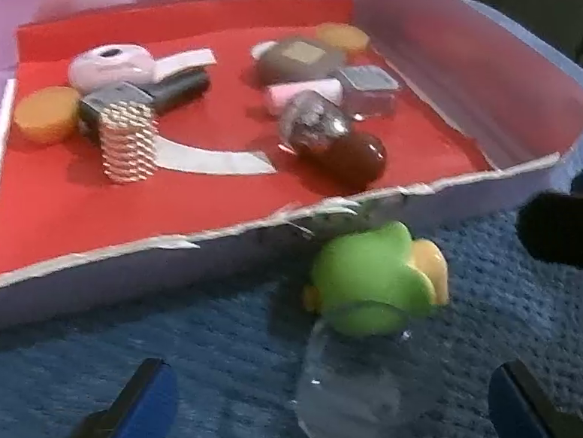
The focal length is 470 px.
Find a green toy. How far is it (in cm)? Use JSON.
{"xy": [394, 269], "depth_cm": 14.7}
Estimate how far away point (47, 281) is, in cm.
11.7
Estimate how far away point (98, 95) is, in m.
0.206
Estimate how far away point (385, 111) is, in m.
0.265
